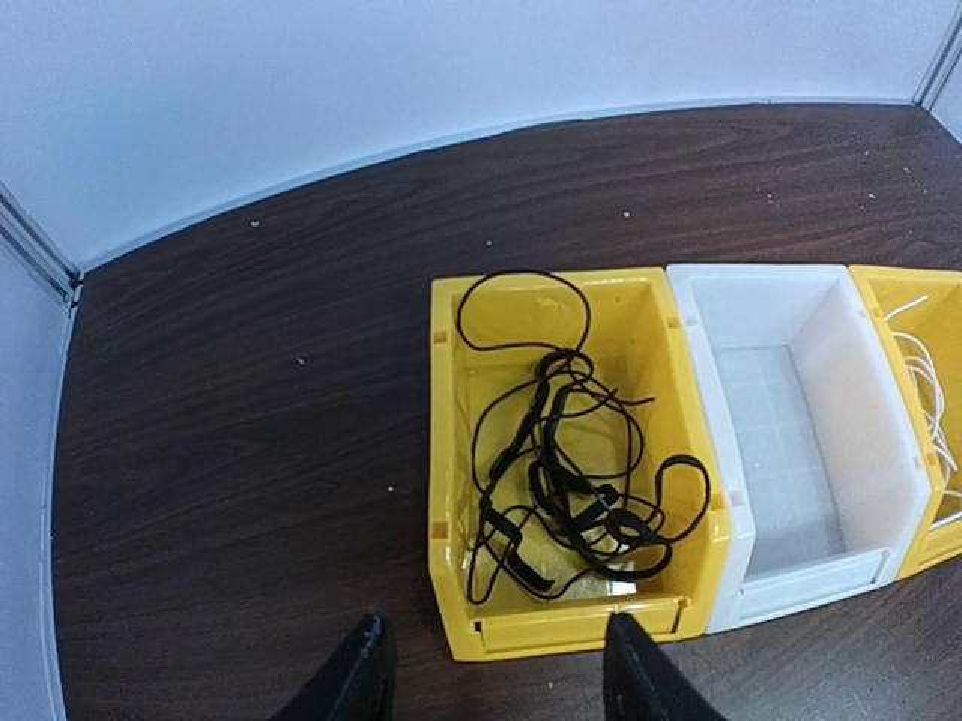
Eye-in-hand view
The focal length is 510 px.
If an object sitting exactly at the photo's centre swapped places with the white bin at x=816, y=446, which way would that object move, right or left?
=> right
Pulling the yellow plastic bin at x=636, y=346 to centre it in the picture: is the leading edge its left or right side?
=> left
